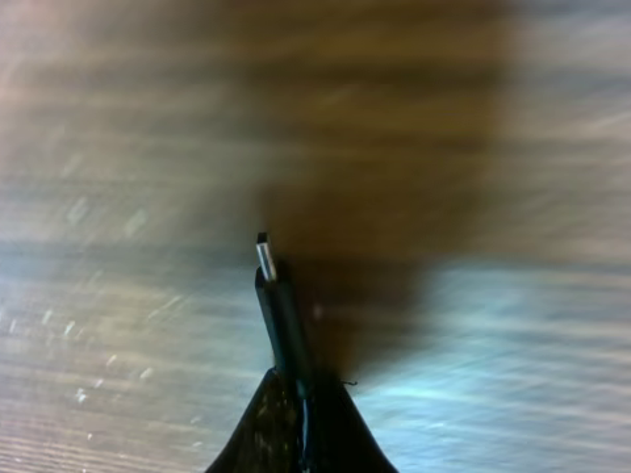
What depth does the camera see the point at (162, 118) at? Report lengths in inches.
~3.0 in.
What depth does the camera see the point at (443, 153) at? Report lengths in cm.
~7.1 cm.
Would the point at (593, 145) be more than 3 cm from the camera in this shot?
Yes.
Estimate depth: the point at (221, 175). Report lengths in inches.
~3.1 in.
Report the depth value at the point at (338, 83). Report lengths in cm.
~6.9 cm.
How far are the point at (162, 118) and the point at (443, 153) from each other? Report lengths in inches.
~2.0 in.
